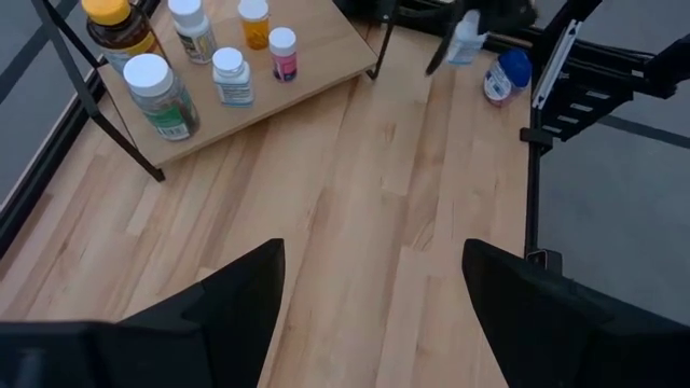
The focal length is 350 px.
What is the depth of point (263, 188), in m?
0.540
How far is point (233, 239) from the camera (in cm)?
50.7
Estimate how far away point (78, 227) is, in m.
0.487
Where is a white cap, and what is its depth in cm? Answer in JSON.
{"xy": [149, 77], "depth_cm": 40.2}
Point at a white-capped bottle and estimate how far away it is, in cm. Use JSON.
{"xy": [231, 66], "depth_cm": 45.9}
